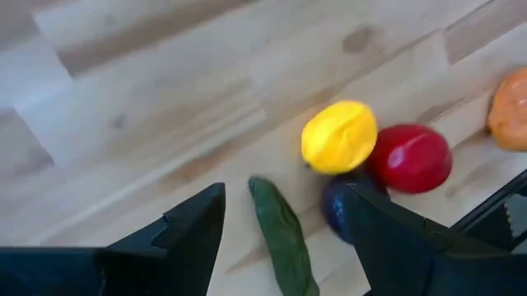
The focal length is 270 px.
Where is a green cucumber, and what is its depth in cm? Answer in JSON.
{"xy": [282, 238], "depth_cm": 22.2}
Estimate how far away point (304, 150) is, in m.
0.215
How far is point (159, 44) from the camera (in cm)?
19.1
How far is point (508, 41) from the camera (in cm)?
30.2
